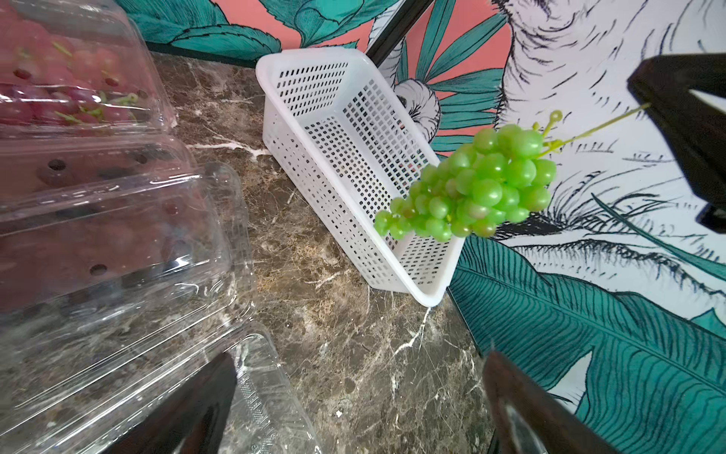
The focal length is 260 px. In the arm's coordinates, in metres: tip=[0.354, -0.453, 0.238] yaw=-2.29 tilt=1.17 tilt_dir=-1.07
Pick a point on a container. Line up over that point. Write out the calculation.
Container: at (56, 89)
Where the gripper would land: (211, 383)
Error right in the image: about -0.177 m
Error up in the image: about 0.177 m
Image right, in the arm's axes = (cos(yaw), sin(yaw)) = (cos(-2.29), sin(-2.29)) = (-0.659, -0.752)
Image up, in the arm's axes = (-sin(yaw), cos(yaw)) = (0.752, -0.659)
Move = error right * image right + error up * image up = -0.177 * (-0.659, -0.752) + 0.177 * (0.752, -0.659) = (0.250, 0.016) m
New position = tip + move = (0.354, -0.453) + (0.250, 0.016) = (0.604, -0.437) m
Distance to move = sqrt(0.250^2 + 0.016^2) = 0.251 m
Lined up before moving (within 0.02 m)? 0.251 >= 0.02, so no
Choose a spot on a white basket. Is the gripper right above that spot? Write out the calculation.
White basket: at (346, 142)
Where the gripper would land: (211, 383)
Error right in the image: about 0.125 m
Error up in the image: about 0.367 m
Image right, in the arm's axes = (cos(yaw), sin(yaw)) = (cos(-2.29), sin(-2.29)) = (-0.659, -0.752)
Image up, in the arm's axes = (-sin(yaw), cos(yaw)) = (0.752, -0.659)
Move = error right * image right + error up * image up = 0.125 * (-0.659, -0.752) + 0.367 * (0.752, -0.659) = (0.194, -0.336) m
New position = tip + move = (0.354, -0.453) + (0.194, -0.336) = (0.548, -0.789) m
Distance to move = sqrt(0.194^2 + (-0.336)^2) = 0.388 m
Lined up (within 0.02 m)? 0.388 >= 0.02, so no
